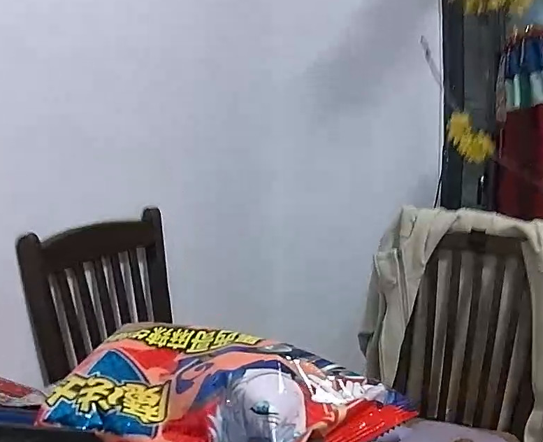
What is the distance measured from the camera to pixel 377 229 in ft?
5.800

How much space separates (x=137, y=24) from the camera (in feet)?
3.765

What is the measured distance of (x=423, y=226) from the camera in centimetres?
117.5

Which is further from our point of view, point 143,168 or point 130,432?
point 143,168

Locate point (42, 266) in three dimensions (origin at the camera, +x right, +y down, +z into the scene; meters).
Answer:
(-0.422, 0.070, 0.893)

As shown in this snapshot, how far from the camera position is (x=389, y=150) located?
1.738 m

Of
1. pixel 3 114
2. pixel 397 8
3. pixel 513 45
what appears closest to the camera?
pixel 3 114

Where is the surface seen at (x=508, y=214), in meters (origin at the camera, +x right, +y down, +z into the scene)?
(0.582, -0.036, 1.197)

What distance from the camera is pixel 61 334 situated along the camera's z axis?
0.932 metres

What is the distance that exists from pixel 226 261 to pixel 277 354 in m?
1.398

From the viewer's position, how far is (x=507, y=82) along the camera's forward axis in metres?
1.159

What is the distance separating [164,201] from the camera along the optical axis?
4.209 ft

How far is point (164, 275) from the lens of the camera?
3.945ft

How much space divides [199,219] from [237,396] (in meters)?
1.290

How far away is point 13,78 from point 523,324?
117.8 cm

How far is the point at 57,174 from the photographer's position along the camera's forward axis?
95.7 cm

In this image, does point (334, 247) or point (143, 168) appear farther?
point (334, 247)

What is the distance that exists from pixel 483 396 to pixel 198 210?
0.884 m

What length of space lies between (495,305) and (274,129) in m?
1.000

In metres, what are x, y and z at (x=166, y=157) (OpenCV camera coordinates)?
(-0.260, -0.163, 1.284)

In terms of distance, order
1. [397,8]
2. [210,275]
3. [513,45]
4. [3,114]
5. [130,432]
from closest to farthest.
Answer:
[130,432]
[3,114]
[513,45]
[210,275]
[397,8]

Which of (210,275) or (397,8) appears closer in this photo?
(210,275)

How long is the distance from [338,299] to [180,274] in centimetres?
70.3
